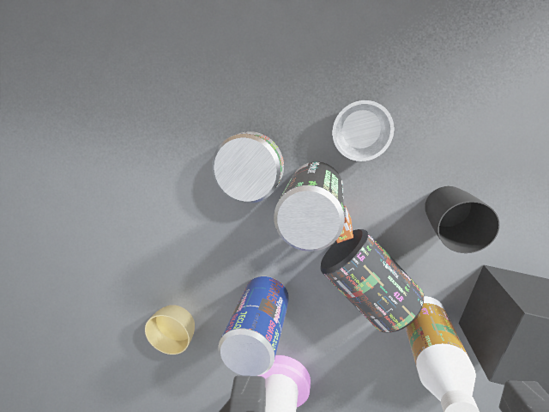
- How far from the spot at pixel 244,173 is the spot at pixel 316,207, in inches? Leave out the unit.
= 5
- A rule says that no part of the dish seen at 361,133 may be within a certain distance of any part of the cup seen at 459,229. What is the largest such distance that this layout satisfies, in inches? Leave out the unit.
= 3
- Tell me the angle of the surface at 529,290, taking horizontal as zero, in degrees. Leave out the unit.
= 90
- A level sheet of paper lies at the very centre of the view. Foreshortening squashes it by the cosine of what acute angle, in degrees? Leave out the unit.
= 21
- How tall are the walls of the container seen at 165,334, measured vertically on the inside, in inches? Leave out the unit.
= 1
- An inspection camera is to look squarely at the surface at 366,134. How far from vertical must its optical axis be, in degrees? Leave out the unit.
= 0
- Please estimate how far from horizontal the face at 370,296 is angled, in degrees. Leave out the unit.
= 5
